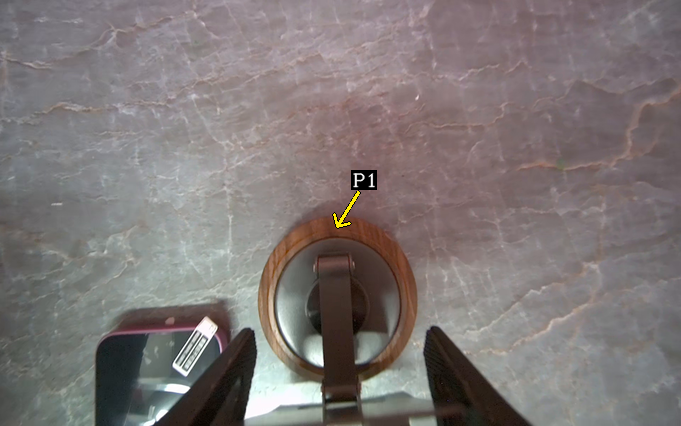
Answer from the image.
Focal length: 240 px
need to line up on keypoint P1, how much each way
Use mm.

Right 2 millimeters and up 14 millimeters.

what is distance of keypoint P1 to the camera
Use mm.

142 millimeters.

